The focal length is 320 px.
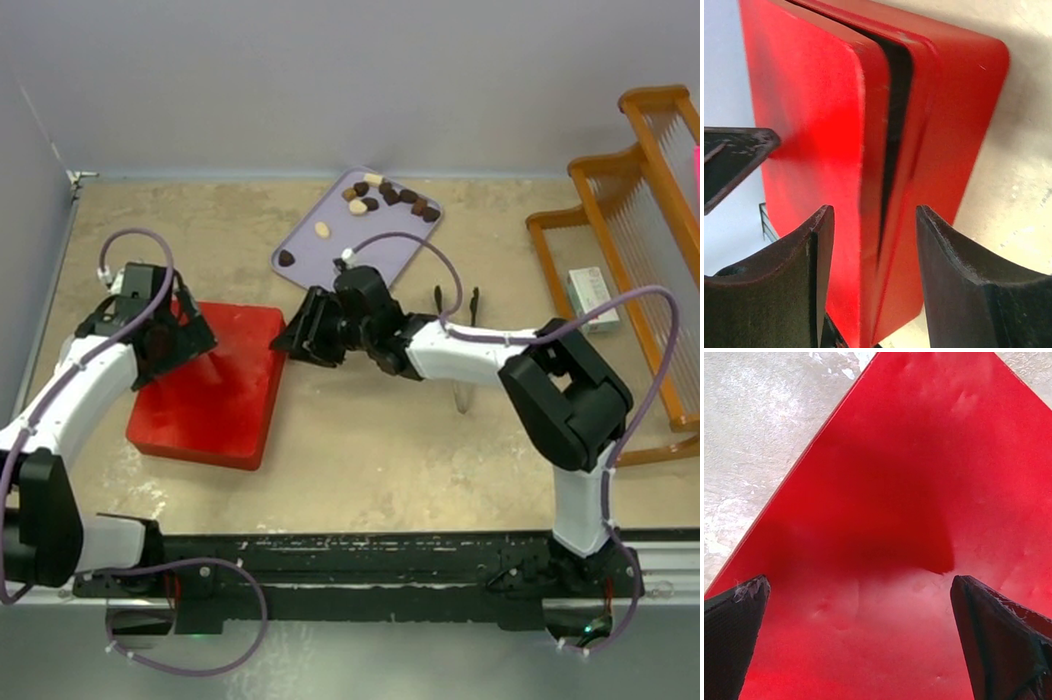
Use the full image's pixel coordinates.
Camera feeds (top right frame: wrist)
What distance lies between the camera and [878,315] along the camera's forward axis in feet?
0.730

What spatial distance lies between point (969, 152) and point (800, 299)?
0.437ft

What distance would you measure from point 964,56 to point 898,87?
34 millimetres

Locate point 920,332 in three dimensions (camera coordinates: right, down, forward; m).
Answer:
(0.040, 0.150, 0.292)

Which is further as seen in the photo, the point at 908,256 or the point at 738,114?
the point at 738,114

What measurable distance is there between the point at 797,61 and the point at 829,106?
0.135ft

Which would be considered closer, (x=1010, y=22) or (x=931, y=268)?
(x=931, y=268)

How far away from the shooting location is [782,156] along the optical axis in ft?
0.822

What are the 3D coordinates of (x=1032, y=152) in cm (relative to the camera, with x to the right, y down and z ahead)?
(8.1, -1.1, 16.4)

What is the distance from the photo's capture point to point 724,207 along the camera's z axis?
60.7 centimetres

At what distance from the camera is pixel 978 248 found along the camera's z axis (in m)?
0.093

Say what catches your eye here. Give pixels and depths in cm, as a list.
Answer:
- flat red box [811, 109]: 17.2 cm

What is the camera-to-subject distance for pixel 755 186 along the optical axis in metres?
0.626

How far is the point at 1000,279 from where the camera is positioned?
6.5 cm

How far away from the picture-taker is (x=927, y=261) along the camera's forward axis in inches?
4.43

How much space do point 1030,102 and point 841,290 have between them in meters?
0.165

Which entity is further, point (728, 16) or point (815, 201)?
point (728, 16)

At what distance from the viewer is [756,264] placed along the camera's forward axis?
3.12 inches
